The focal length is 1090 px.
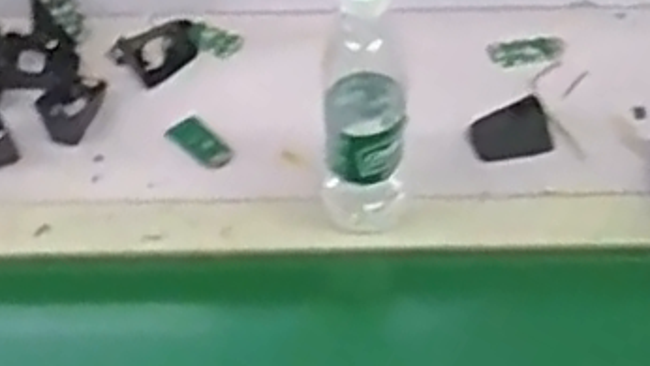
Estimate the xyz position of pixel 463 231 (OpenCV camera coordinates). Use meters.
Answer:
(0.110, 0.039, 0.868)

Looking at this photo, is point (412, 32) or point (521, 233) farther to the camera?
point (412, 32)

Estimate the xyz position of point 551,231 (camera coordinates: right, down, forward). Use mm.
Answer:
(180, 39, 870)

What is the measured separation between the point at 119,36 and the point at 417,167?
326 mm

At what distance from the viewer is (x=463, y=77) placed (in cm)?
97.8

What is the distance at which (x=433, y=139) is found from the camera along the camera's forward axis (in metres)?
0.925

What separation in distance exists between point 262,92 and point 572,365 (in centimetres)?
36.8

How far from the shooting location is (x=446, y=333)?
822mm

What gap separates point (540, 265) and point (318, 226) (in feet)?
0.582

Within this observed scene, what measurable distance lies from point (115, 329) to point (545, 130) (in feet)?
1.300

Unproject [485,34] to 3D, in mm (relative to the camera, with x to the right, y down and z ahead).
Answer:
(151, -139, 1029)

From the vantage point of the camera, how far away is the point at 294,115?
964mm

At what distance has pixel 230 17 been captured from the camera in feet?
3.512

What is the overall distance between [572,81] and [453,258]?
9.34 inches

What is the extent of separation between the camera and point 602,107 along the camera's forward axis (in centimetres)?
96.8

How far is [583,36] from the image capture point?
1.041 m

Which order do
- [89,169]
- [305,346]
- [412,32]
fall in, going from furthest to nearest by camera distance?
[412,32]
[89,169]
[305,346]

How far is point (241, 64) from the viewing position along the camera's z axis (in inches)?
40.03

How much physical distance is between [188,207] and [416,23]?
11.43 inches

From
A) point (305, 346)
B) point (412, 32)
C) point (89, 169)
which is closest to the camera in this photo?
point (305, 346)

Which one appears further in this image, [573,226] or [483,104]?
[483,104]

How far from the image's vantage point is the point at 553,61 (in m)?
1.012

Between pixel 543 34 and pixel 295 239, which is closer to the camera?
pixel 295 239
